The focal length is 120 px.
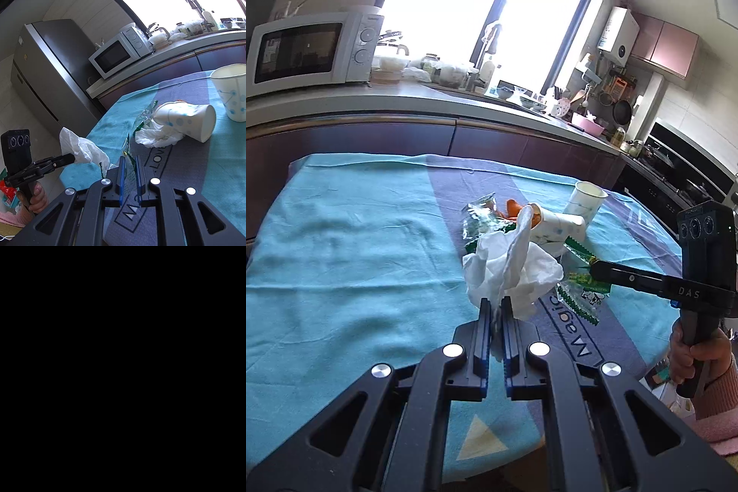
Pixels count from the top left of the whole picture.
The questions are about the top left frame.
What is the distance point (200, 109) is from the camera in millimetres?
125

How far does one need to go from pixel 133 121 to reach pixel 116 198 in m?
0.26

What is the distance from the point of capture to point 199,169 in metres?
0.12

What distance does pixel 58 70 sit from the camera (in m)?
0.70

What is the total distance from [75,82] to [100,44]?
53.0 centimetres

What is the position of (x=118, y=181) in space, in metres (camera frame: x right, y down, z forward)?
(-0.004, 0.044, 0.081)

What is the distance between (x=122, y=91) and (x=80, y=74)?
41.0 cm

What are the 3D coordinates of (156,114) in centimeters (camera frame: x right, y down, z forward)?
(5.1, -1.3, 17.4)

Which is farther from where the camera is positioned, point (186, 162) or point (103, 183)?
point (186, 162)

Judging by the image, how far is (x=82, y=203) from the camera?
6.4cm

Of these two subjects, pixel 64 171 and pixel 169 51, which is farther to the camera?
pixel 169 51

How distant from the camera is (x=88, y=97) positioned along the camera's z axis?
872 millimetres

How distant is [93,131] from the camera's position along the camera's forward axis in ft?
1.46

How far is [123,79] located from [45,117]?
1077 millimetres

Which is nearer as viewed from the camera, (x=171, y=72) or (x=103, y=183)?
(x=103, y=183)

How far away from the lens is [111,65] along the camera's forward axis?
2.848 ft

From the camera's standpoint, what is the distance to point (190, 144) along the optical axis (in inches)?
6.16
